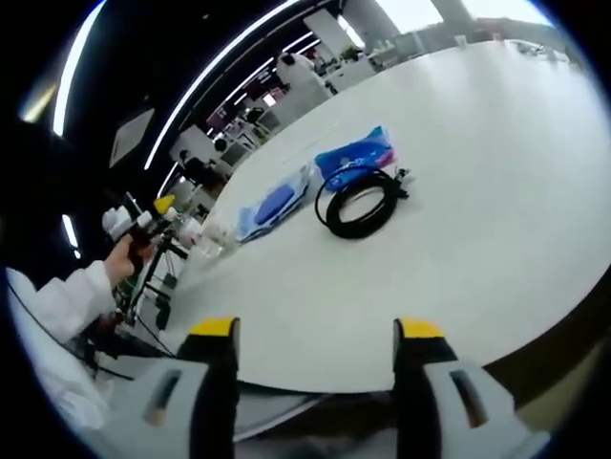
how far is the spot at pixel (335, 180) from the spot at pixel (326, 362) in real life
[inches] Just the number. 10.4
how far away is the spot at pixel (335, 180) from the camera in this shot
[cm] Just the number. 32.1
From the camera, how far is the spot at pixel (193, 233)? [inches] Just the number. 17.6
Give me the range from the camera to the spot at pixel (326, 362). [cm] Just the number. 15.8
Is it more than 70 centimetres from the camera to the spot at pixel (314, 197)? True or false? False.
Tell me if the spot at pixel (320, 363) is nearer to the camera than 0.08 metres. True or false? False.
